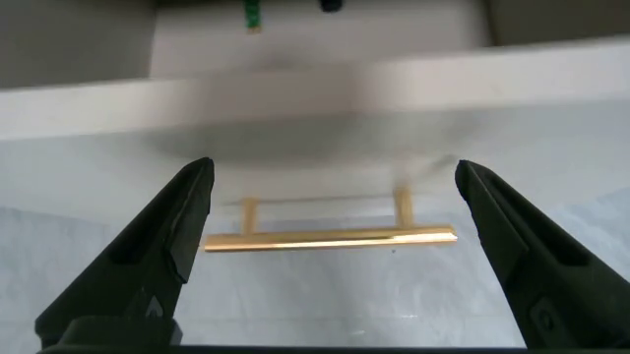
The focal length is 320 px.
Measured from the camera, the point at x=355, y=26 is 319 mm away.
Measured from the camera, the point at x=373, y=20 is 317 mm away.
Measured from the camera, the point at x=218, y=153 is 131 mm away.
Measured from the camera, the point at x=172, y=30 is 330 mm away.
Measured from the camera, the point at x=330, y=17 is 322 mm away.
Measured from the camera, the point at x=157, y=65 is 327 mm away.
